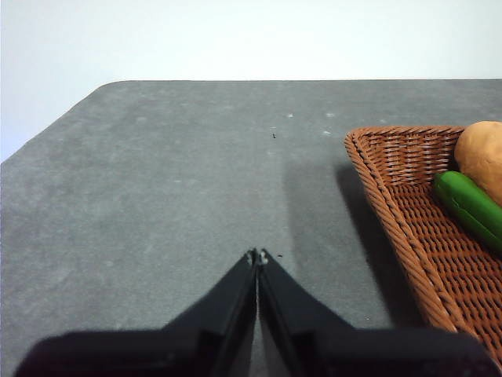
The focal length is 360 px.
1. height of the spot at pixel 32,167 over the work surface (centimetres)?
0
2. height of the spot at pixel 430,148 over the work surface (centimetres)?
4
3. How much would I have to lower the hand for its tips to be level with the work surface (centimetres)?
12
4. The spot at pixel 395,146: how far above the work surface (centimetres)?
5
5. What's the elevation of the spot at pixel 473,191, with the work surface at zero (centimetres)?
4
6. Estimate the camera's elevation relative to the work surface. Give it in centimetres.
21
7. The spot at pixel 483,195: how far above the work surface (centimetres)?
4
